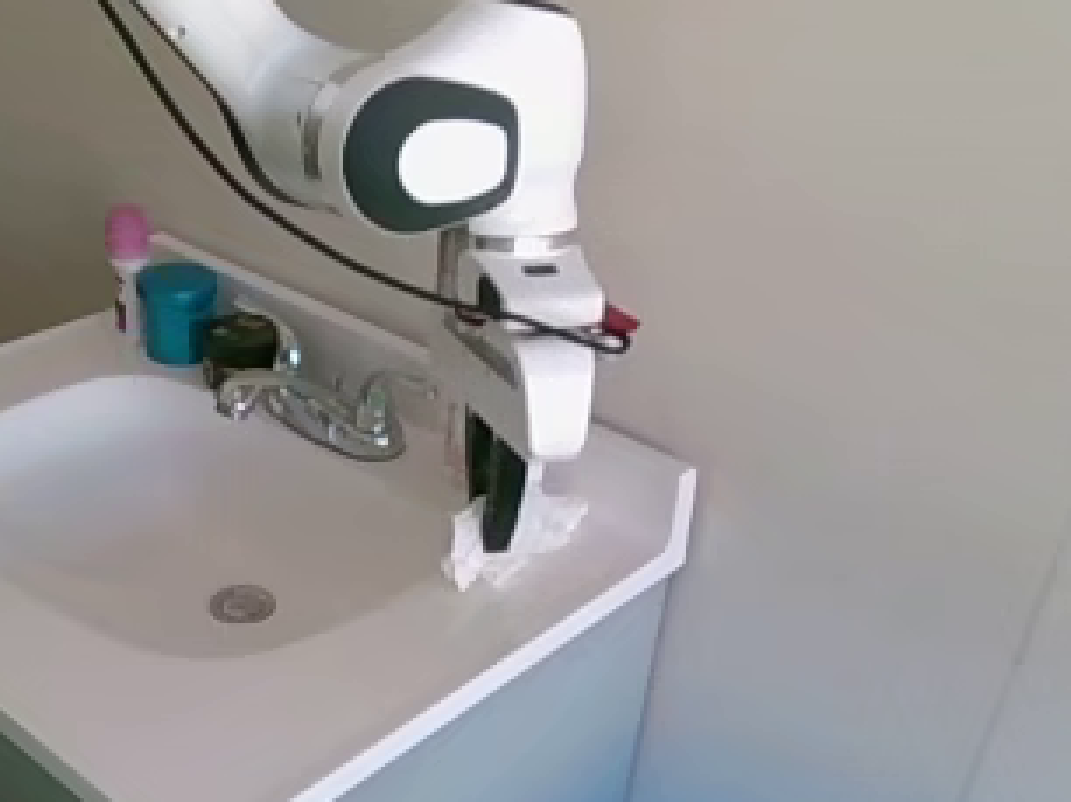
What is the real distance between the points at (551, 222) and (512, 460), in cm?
15.4
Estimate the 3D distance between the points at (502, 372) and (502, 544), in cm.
13.4
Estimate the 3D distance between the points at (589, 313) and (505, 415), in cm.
8.4
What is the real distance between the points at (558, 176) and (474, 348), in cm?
12.7
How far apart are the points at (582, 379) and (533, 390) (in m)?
0.031
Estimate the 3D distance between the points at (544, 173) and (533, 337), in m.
0.097
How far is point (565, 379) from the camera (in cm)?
81.1
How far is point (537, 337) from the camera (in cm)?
80.8
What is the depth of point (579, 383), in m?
0.815
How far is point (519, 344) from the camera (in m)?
0.804
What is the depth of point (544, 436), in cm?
82.0
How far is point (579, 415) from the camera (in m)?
0.822
